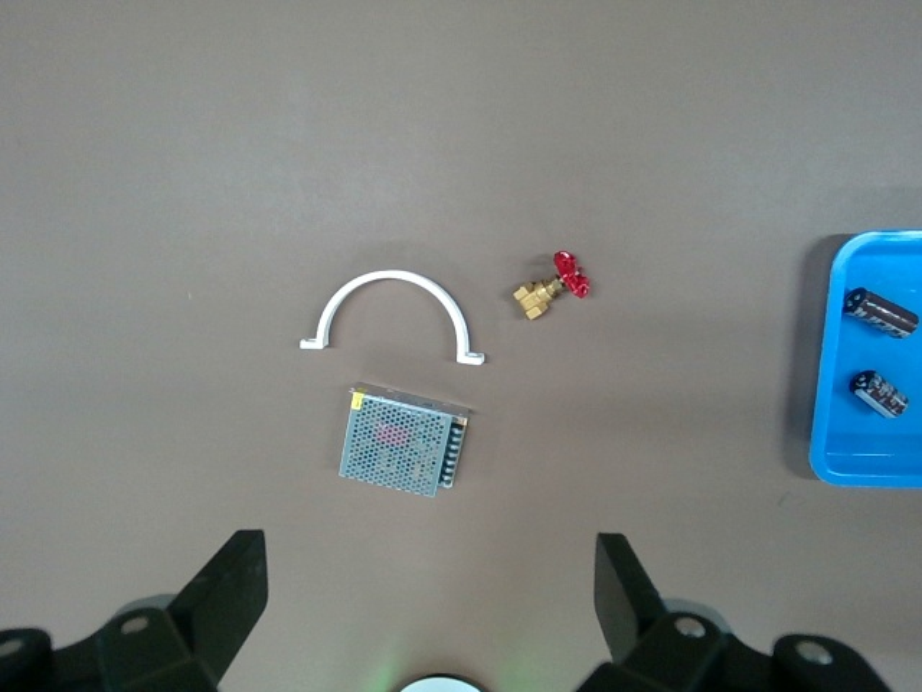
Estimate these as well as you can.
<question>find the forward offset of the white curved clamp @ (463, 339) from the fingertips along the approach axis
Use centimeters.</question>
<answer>about 43.3cm</answer>
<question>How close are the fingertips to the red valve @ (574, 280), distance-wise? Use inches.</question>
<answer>about 16.8in</answer>
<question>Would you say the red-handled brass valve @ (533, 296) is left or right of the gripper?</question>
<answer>right</answer>
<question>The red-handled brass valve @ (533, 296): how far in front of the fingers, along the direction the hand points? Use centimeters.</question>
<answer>about 42.1cm</answer>
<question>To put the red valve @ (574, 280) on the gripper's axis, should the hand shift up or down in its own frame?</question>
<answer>up</answer>
